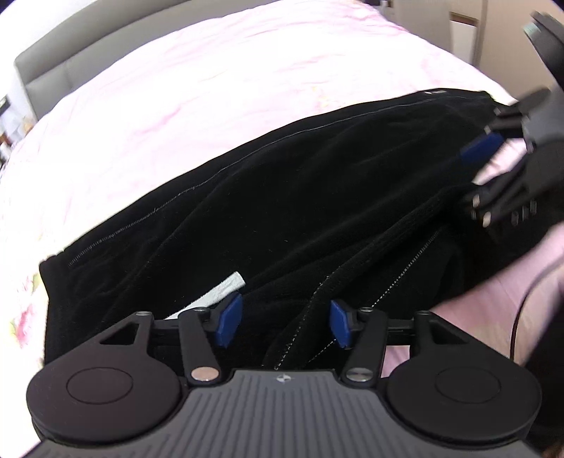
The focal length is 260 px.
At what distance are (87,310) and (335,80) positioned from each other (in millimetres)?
579

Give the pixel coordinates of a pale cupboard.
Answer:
(465, 31)

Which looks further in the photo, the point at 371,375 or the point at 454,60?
the point at 454,60

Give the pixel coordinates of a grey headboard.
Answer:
(46, 70)

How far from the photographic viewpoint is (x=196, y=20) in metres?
0.796

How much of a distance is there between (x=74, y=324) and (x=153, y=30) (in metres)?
1.188

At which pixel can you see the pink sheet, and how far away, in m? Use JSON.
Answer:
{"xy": [176, 88], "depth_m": 0.517}

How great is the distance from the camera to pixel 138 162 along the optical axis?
0.410 meters

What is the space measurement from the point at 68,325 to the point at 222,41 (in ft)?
2.672

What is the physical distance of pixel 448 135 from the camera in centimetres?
32.5

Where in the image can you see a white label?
(225, 287)

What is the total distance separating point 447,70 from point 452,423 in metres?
0.734

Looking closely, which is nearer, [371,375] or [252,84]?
[371,375]

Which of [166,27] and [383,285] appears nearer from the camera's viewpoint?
[383,285]

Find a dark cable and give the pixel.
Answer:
(515, 326)

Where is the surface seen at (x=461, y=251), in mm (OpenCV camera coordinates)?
(177, 16, 218)

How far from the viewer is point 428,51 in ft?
1.718

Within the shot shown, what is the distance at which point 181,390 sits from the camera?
0.055 metres

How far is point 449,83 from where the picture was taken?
0.432 metres

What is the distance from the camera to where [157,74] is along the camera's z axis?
58.7 centimetres

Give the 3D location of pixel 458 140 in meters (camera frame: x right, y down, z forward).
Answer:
(0.268, -0.146, 0.320)

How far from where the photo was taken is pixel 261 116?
1.391 ft
